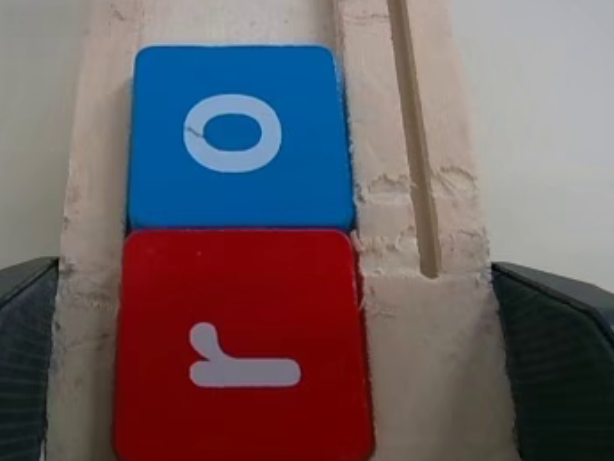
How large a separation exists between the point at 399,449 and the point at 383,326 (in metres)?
0.016

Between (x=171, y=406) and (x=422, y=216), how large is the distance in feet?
0.144

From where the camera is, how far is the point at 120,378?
0.083 meters

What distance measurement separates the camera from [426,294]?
9.6 centimetres

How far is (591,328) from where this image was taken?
7.6 cm

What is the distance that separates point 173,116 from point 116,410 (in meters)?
0.043

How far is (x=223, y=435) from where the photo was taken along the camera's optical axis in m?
0.081

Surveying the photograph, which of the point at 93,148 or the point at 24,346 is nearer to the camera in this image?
the point at 24,346

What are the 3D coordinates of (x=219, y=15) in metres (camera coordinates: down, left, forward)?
(-0.037, 0.015, 0.119)

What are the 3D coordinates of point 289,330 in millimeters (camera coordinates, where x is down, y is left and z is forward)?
(13, 2, 88)

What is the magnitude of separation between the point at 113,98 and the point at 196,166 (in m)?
0.023

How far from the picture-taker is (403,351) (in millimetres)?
93

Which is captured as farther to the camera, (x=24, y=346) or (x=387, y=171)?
(x=387, y=171)

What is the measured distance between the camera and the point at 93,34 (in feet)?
0.376

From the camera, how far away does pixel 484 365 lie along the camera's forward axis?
0.309 ft

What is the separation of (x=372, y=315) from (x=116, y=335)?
0.112ft

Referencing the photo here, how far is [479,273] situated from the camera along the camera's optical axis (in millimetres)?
98

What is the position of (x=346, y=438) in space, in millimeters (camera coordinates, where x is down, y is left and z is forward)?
(25, -4, 83)

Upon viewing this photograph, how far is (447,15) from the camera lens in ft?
0.387

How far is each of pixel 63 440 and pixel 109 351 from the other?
13 millimetres
